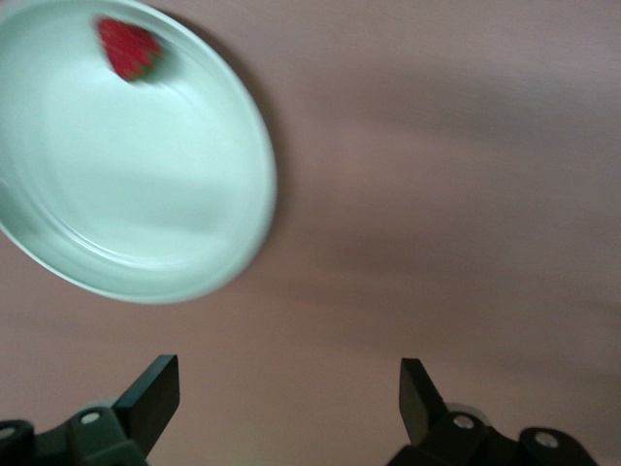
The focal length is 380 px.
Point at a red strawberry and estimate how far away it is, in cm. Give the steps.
Pixel: (132, 50)
Opposite edges: (108, 56), (142, 29)
Apparent size = √((142 − 108)² + (56 − 29)²) = 43 px
Physical size ≈ 2.4 cm
Depth = focal length × physical size ÷ apparent size = 380 × 2.4 ÷ 43 = 21.2 cm
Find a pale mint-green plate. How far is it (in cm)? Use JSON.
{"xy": [139, 184], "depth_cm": 26.4}
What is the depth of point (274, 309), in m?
0.314
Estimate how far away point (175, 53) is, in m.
0.222
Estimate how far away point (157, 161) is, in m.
0.256
